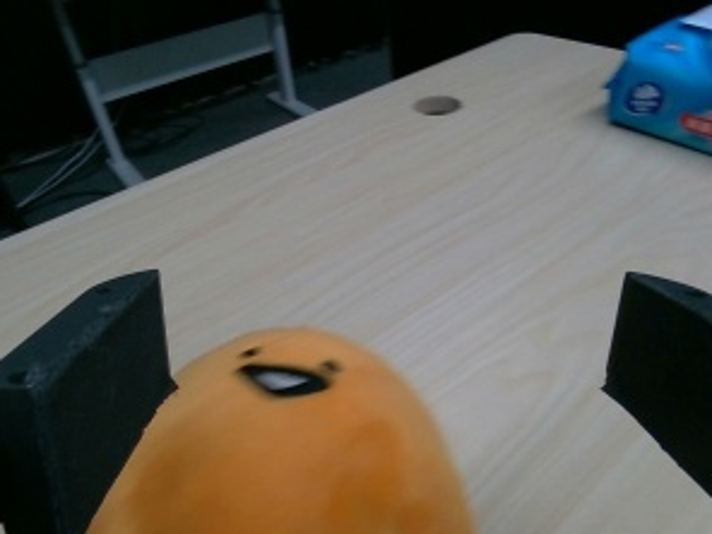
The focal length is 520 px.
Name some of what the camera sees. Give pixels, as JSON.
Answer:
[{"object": "orange plush toy", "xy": [282, 451]}]

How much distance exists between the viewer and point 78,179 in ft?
6.514

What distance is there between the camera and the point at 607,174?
0.411 meters

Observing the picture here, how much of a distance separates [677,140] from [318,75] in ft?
7.588

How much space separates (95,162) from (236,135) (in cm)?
58.7

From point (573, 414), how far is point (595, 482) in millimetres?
34

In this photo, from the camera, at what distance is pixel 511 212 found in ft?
1.253

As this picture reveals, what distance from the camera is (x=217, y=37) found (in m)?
1.949

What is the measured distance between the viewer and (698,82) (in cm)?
40.0

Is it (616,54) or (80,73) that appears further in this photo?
(80,73)

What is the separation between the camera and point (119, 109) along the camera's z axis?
2.149 meters

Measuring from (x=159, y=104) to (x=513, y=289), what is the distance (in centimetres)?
230.5

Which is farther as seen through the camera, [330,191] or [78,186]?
[78,186]

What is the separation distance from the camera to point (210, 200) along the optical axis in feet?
1.416

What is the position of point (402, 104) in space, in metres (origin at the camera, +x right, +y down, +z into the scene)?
(0.049, -0.170, 0.545)

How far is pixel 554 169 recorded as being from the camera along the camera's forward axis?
16.60 inches

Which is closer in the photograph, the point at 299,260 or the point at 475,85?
the point at 299,260

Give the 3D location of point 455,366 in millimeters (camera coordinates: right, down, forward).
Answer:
(53, 53, 281)
